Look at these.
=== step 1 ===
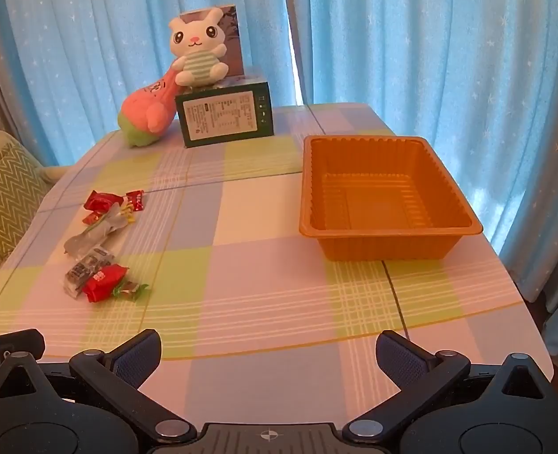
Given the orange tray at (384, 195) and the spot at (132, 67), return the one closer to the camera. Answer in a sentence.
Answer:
Looking at the orange tray at (384, 195) and the spot at (132, 67), what sits nearer the lens is the orange tray at (384, 195).
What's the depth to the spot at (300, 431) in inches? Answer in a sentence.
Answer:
From the lens, the spot at (300, 431) is about 2.1 inches away.
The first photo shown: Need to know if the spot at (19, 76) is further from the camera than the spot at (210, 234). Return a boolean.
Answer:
true
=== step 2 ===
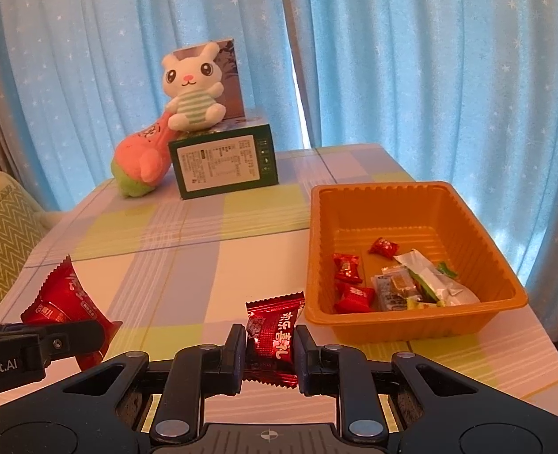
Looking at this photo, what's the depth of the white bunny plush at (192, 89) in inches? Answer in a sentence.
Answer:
Seen from the camera, the white bunny plush at (192, 89) lies at a depth of 23.8 inches.
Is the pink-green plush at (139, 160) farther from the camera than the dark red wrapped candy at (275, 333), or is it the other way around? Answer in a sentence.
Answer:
Of the two, the pink-green plush at (139, 160) and the dark red wrapped candy at (275, 333), the farther is the pink-green plush.
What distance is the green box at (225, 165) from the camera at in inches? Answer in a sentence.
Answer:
The z-distance from the camera to the green box at (225, 165) is 25.4 inches.
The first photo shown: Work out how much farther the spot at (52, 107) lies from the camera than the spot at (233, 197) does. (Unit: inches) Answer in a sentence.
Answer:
The depth gap between the spot at (233, 197) and the farther spot at (52, 107) is 24.8 inches.
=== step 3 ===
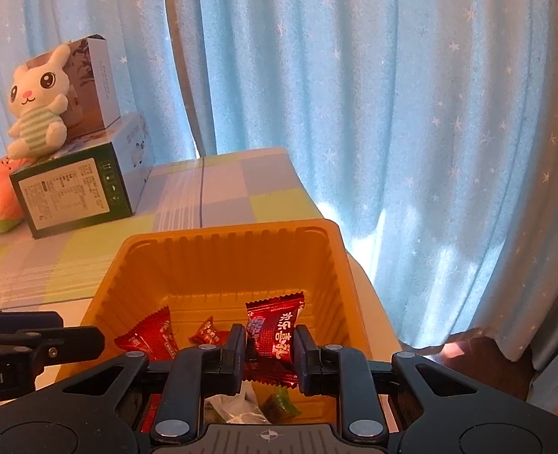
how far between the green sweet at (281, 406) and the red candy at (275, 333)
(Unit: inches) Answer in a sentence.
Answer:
From the green sweet at (281, 406) to the red candy at (275, 333) it is 3.5 inches.
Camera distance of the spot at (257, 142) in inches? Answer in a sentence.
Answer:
The spot at (257, 142) is at a depth of 30.2 inches.
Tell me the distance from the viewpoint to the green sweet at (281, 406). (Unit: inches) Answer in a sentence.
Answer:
The distance from the camera to the green sweet at (281, 406) comes out to 7.6 inches.
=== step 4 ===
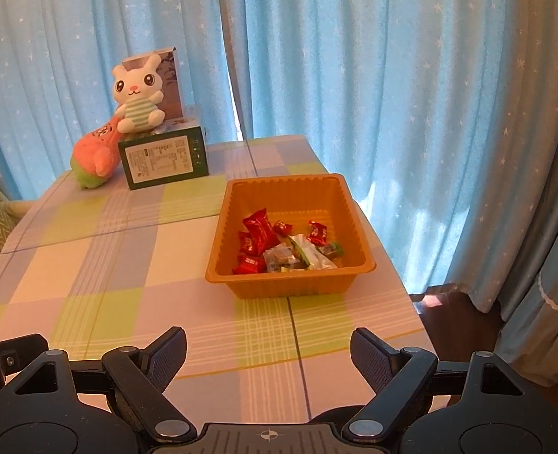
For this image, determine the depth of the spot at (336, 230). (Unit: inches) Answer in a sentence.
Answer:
The picture puts the spot at (336, 230) at a depth of 22.5 inches.
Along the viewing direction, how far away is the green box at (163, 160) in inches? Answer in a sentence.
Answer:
The range from the camera to the green box at (163, 160) is 29.3 inches.
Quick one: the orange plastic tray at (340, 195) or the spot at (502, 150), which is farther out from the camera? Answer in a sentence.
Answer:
Seen from the camera, of the spot at (502, 150) and the orange plastic tray at (340, 195) the further one is the spot at (502, 150).
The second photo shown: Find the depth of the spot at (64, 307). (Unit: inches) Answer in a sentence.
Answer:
The picture puts the spot at (64, 307) at a depth of 6.2 inches.
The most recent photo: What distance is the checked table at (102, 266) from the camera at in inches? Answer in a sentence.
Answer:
The checked table at (102, 266) has a depth from the camera of 21.1 inches.
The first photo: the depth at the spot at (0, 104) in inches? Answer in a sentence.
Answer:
The distance between the lens and the spot at (0, 104) is 44.5 inches.
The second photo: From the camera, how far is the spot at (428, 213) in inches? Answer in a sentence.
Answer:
The range from the camera to the spot at (428, 213) is 18.7 inches.
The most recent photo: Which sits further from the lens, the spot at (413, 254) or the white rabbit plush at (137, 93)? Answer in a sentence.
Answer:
Checking the white rabbit plush at (137, 93) against the spot at (413, 254), the farther from the camera turns out to be the spot at (413, 254).
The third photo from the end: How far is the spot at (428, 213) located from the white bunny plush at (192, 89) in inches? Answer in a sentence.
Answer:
The real-world distance between the spot at (428, 213) and the white bunny plush at (192, 89) is approximately 19.2 inches.
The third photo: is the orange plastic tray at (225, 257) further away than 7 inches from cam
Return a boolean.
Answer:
true
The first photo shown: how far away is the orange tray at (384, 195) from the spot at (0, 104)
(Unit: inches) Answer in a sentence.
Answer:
From the spot at (0, 104) to the orange tray at (384, 195) it is 69.4 inches.
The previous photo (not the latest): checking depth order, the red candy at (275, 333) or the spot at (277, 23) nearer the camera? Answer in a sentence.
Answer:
Comparing how far the red candy at (275, 333) and the spot at (277, 23) are from the camera, the nearer is the red candy at (275, 333).
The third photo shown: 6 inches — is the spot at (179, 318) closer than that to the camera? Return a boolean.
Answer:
false
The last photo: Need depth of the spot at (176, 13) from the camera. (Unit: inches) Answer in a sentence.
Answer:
From where the picture was taken, the spot at (176, 13) is about 33.3 inches away.
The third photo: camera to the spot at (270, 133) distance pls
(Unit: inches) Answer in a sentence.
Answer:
The picture puts the spot at (270, 133) at a depth of 29.5 inches.
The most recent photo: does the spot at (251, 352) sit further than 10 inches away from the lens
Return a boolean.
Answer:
true
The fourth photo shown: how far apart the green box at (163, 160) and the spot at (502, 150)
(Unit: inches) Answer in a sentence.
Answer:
The Euclidean distance from the green box at (163, 160) to the spot at (502, 150) measures 43.0 inches.
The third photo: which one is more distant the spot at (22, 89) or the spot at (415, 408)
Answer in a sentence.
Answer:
Of the spot at (22, 89) and the spot at (415, 408), the more distant from the viewpoint is the spot at (22, 89).
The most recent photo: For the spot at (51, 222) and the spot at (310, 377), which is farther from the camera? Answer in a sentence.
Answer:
Comparing the spot at (51, 222) with the spot at (310, 377), the object at greater depth is the spot at (51, 222).
